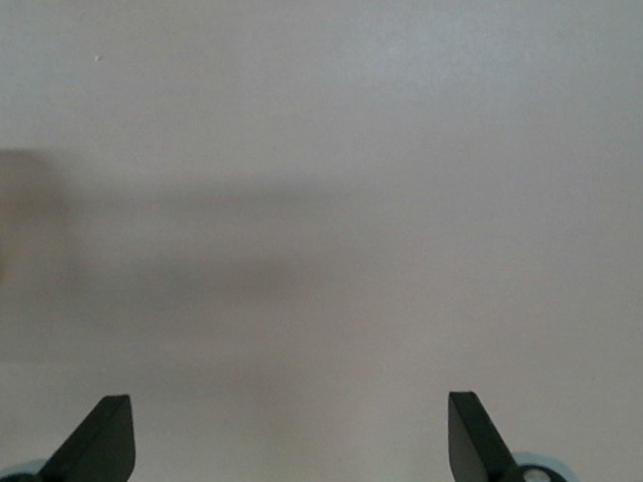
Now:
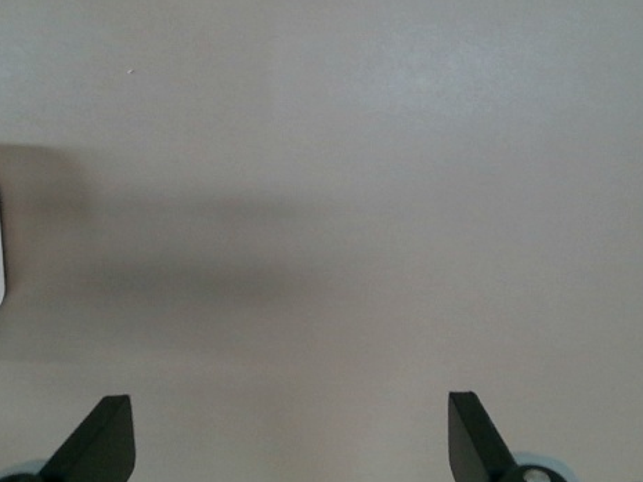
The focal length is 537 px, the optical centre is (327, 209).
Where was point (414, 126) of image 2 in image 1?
[387, 97]
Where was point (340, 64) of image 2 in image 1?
[309, 38]
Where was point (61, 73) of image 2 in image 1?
[29, 64]
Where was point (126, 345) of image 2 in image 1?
[113, 334]
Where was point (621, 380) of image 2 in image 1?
[612, 343]
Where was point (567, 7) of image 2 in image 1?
out of view
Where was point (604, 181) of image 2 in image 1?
[584, 142]
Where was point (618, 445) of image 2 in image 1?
[612, 408]
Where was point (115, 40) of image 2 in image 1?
[80, 27]
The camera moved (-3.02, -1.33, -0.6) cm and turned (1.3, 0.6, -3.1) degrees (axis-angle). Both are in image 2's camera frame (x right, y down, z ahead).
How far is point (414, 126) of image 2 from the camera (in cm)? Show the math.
In image 1: (387, 97)
Lens distortion: small
Without the rotation = (387, 97) rotated by (-1.3, -0.6, 3.1) degrees = (387, 113)
Parallax in x = 387 − 414 = -27 px
Pixels from centre = 387 − 327 = 60 px
Depth = (focal length × move right − pixels from centre × move ahead) / parallax = (537 × (-3.02) − 60 × (-0.6)) / (-27) = (-1621.74 − (-36)) / (-27) = -1585.74 / (-27) = 58.7 cm
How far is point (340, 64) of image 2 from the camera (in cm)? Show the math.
In image 1: (309, 38)
Lens distortion: small
Without the rotation = (309, 38) rotated by (-1.3, -0.6, 3.1) degrees = (312, 50)
Parallax in x = 312 − 340 = -28 px
Pixels from centre = 312 − 327 = -15 px
Depth = (focal length × move right − pixels from centre × move ahead) / parallax = (537 × (-3.02) − (-15) × (-0.6)) / (-28) = (-1621.74 − 9) / (-28) = -1630.74 / (-28) = 58.2 cm
